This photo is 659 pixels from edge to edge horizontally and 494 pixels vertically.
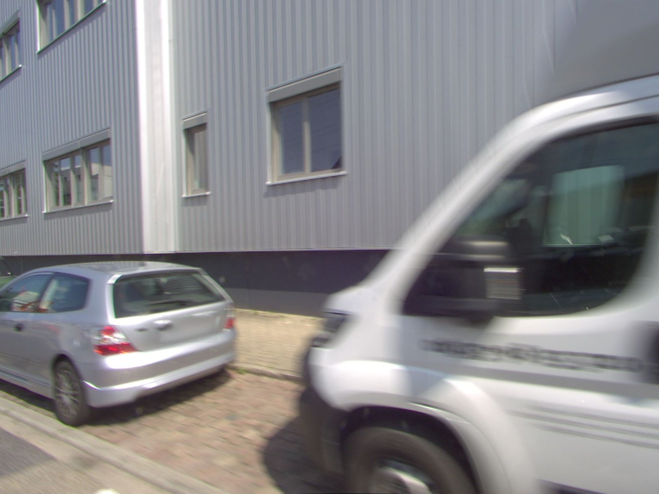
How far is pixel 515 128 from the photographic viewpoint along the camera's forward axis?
170 centimetres

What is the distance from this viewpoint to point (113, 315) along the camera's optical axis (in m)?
3.62

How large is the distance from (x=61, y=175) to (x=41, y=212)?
171 cm

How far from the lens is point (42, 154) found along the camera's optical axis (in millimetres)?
13409

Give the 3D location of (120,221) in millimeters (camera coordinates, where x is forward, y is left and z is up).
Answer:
(10366, 5199, 606)

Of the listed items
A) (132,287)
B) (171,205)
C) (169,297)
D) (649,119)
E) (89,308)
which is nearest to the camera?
(649,119)

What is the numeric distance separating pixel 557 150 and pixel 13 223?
60.8 ft

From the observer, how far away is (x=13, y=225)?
15329mm

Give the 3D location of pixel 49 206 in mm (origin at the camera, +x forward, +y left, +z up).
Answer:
(13388, 8940, 1255)

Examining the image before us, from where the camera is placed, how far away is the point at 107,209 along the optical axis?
10.9m

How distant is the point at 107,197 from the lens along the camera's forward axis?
437 inches

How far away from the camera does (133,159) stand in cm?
999

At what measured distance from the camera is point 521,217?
1610 mm

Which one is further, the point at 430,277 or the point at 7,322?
the point at 7,322

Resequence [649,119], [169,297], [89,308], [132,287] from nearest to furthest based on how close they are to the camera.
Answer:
1. [649,119]
2. [89,308]
3. [169,297]
4. [132,287]

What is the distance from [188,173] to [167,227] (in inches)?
54.5

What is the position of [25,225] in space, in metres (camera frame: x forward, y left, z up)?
(14.59, 10.56, 0.70)

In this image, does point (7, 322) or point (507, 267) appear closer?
point (507, 267)

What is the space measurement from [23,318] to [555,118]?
510cm

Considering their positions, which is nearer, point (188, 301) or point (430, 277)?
point (430, 277)

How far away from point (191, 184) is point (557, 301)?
8.89 metres

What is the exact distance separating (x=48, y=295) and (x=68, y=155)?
33.1 ft

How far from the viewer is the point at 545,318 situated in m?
3.16
